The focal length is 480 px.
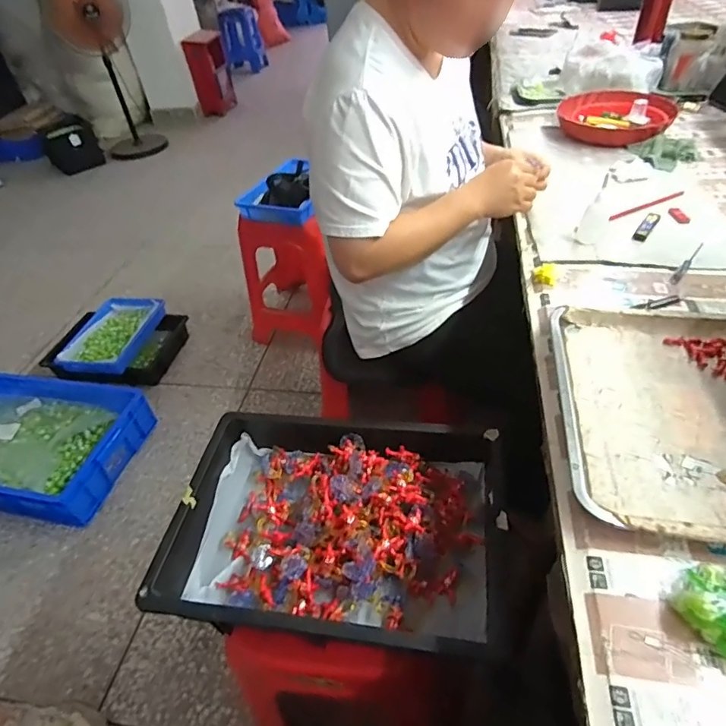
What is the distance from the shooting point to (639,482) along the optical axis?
0.458m

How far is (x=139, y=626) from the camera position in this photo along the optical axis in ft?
3.532

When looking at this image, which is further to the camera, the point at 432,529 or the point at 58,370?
the point at 58,370

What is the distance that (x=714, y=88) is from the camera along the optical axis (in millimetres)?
1121

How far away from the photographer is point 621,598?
387 millimetres

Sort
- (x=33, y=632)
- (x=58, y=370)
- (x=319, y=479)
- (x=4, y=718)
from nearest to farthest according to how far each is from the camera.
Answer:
(x=319, y=479), (x=4, y=718), (x=33, y=632), (x=58, y=370)

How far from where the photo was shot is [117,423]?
4.426 ft

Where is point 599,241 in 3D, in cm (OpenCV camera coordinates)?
(37.6, -19.4, 76.2)

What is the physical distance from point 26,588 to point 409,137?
133.2 centimetres

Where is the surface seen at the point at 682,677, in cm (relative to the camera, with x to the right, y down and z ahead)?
(23.2, 22.8, 34.8)

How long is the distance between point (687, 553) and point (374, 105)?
24.50 inches

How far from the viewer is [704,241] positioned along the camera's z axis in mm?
741

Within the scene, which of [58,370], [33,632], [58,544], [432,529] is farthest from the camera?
[58,370]

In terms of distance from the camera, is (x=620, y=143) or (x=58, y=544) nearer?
(x=620, y=143)

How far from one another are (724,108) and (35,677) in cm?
194.8

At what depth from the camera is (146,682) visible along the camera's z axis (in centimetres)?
100.4

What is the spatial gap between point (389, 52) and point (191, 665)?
47.09 inches

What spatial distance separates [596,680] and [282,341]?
1.477 meters

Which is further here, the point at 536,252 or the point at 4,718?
the point at 4,718

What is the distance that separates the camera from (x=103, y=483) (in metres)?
1.318

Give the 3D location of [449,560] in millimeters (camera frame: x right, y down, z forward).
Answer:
(117, 265, 643)

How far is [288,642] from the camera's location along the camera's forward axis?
61.8cm

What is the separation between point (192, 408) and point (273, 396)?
262 mm
